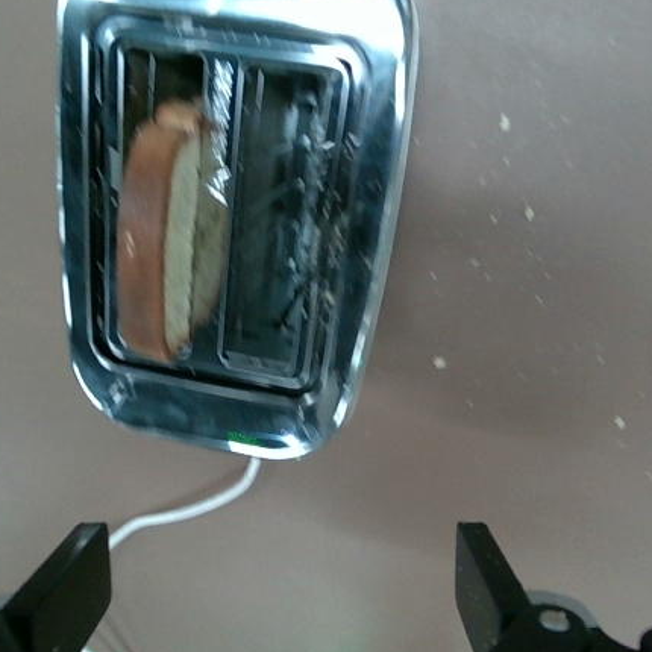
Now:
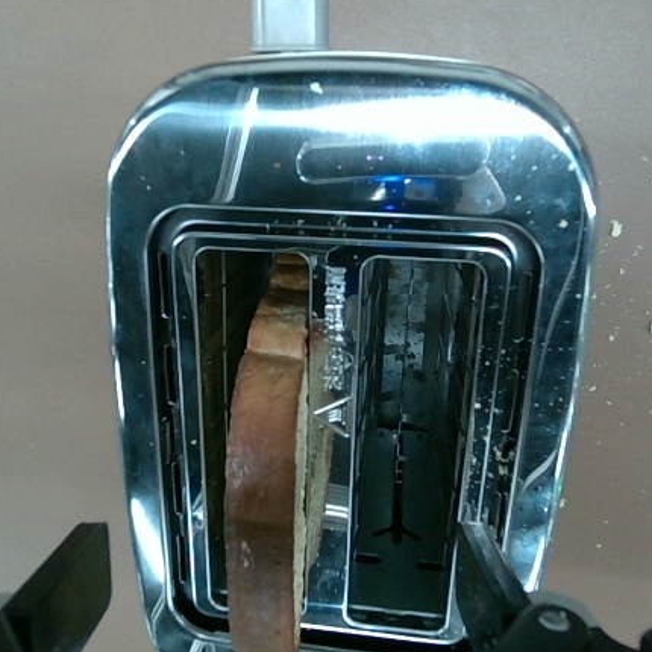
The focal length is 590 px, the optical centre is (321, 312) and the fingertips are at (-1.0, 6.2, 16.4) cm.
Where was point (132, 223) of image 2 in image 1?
[78, 18]
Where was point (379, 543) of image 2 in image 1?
[262, 329]
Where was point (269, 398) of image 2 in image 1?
[159, 141]
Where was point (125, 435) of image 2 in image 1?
[61, 192]
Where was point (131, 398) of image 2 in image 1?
[68, 160]
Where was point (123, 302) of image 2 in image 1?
[68, 81]
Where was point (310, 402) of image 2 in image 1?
[200, 173]
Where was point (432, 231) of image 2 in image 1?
[296, 42]
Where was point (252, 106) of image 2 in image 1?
out of view
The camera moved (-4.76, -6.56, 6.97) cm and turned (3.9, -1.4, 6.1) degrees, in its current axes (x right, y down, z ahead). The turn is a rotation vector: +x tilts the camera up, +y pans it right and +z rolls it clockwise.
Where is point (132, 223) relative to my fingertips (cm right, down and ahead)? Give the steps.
Same point in image 1: (78, 18)
Lens distortion: small
Corrected for the turn = (78, 18) rotated by (-3.9, 1.4, -6.1) degrees = (75, 94)
Parallax in y = 94 - 223 = -129 px
Pixels from centre = 94 - 312 = -218 px
Depth = (focal length · move down - pixels from centre · move ahead) / parallax = (590 · (-6.56) - (-218) · 6.97) / (-129) = (-3870.4 - (-1519.46)) / (-129) = -2350.94 / (-129) = 18.2 cm
Right of the camera = (x - centre x) · depth / focal length = (132 - 321) · 18.2 / 590 = -5.8 cm
Down from the camera = (y - centre y) · depth / focal length = (223 - 312) · 18.2 / 590 = -2.7 cm
Offset = (right, down, depth) - fingertips = (-5.8, -2.7, 18.2) - (-1.0, 6.2, 16.4) = (-4.8, -8.9, 1.8) cm
Between the fingers? no
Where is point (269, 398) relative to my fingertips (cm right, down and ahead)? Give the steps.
Same point in image 1: (159, 141)
Lens distortion: small
Corrected for the turn = (159, 141) rotated by (-3.9, 1.4, -6.1) degrees = (162, 202)
Parallax in y = 202 - 398 = -196 px
Pixels from centre = 202 - 312 = -110 px
Depth = (focal length · move down - pixels from centre · move ahead) / parallax = (590 · (-6.56) - (-110) · 6.97) / (-196) = (-3870.4 - (-766.7)) / (-196) = -3103.7 / (-196) = 15.8 cm
Right of the camera = (x - centre x) · depth / focal length = (269 - 321) · 15.8 / 590 = -1.4 cm
Down from the camera = (y - centre y) · depth / focal length = (398 - 312) · 15.8 / 590 = 2.3 cm
Offset = (right, down, depth) - fingertips = (-1.4, 2.3, 15.8) - (-1.0, 6.2, 16.4) = (-0.4, -3.9, -0.6) cm
Between the fingers? no
